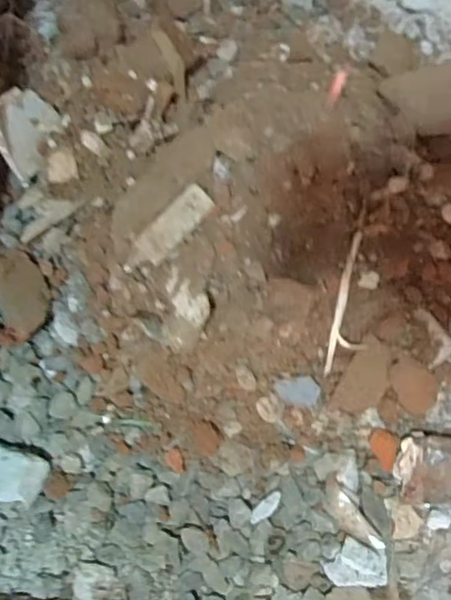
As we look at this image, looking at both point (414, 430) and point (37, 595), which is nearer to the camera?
point (37, 595)

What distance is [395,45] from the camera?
0.769m

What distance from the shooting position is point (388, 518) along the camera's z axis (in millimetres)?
640

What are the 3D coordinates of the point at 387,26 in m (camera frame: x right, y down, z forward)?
(0.220, -0.372, 0.802)

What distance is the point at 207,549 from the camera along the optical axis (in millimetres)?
626

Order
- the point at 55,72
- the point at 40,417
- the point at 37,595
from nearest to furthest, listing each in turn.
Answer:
the point at 37,595 < the point at 40,417 < the point at 55,72

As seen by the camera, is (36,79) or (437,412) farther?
(36,79)

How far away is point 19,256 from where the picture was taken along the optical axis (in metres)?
0.658

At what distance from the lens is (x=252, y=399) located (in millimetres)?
638

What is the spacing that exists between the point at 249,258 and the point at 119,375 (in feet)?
0.661

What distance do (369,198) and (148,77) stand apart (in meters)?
0.288

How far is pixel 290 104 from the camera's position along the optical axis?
26.92 inches

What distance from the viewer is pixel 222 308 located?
598mm

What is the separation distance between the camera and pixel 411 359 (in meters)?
0.654

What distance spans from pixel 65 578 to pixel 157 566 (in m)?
0.100

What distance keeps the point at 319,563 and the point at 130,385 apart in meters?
0.289

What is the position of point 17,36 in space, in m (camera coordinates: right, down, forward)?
(-0.280, -0.354, 0.782)

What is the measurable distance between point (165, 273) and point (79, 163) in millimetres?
209

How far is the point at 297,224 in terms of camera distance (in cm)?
64.2

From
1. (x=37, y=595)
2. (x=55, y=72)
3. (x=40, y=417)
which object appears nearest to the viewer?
(x=37, y=595)

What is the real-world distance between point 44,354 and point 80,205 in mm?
184

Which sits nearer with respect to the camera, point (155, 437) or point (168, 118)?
point (155, 437)

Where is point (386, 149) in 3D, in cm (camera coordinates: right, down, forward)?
(18.9, -17.6, 68.6)
